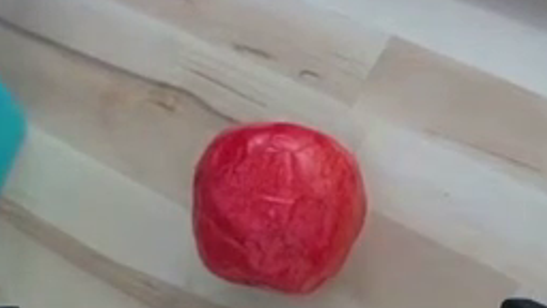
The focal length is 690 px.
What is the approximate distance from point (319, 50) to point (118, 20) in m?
0.121

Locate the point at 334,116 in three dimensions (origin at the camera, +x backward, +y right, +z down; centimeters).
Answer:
(-36.8, 3.0, -1.9)

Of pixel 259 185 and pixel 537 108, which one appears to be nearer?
pixel 259 185

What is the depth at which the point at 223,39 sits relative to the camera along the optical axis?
0.394 meters

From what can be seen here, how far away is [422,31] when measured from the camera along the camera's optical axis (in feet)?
1.228

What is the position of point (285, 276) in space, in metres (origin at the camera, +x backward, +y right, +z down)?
(-0.288, 0.004, 0.051)

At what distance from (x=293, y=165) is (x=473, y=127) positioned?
114mm

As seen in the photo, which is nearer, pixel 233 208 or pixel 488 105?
pixel 233 208

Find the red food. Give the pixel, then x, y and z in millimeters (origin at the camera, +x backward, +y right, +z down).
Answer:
[276, 206], at (-280, 1, 21)

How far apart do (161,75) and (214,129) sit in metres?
0.047

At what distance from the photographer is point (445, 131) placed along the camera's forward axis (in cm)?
35.6

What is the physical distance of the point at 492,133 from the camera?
0.352 metres

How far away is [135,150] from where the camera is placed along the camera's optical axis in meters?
0.382

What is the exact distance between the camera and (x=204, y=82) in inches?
15.27

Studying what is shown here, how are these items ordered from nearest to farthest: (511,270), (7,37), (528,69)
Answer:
1. (511,270)
2. (528,69)
3. (7,37)

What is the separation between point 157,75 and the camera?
394 mm

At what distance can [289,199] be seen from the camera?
0.281m

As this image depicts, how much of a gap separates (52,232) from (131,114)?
0.260 ft
